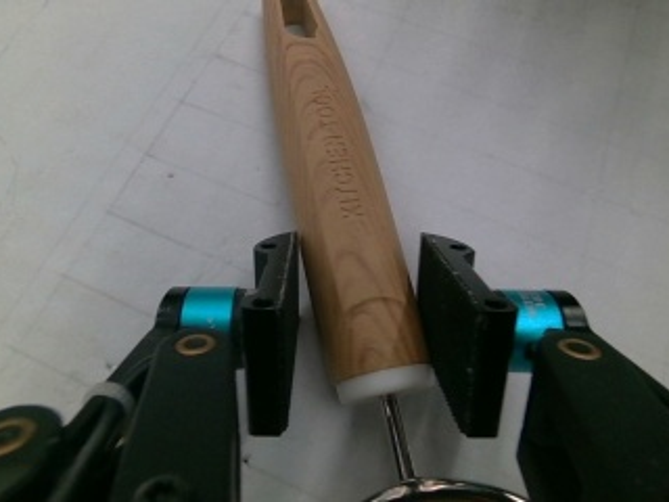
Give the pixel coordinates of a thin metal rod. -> (396, 440)
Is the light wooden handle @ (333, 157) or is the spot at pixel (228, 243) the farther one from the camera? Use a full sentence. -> Between the light wooden handle @ (333, 157) and the spot at pixel (228, 243), the more distant from the lens is the spot at pixel (228, 243).
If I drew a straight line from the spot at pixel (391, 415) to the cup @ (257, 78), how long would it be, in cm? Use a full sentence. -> I can't find the cup in this picture.
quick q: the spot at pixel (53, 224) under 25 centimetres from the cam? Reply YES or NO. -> YES
